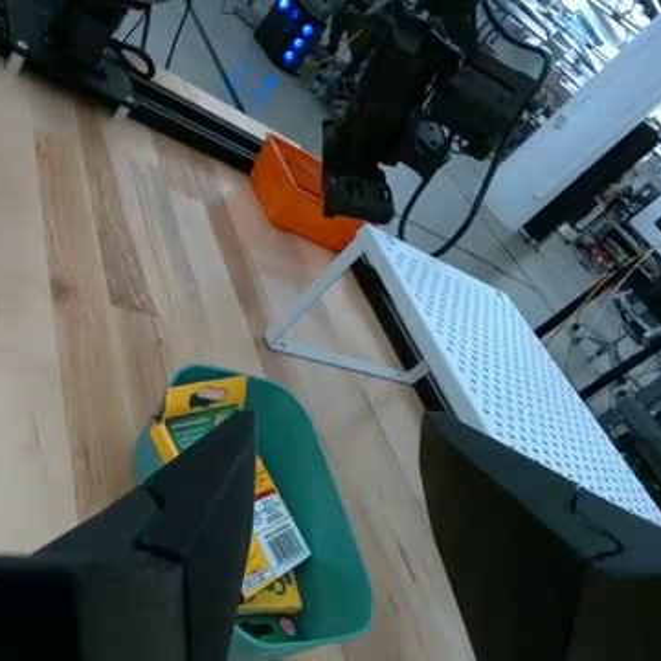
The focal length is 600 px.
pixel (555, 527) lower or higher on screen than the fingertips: Lower
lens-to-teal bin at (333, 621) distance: 12.5 inches
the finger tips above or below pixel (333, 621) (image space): Above
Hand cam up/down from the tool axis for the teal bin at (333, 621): Down
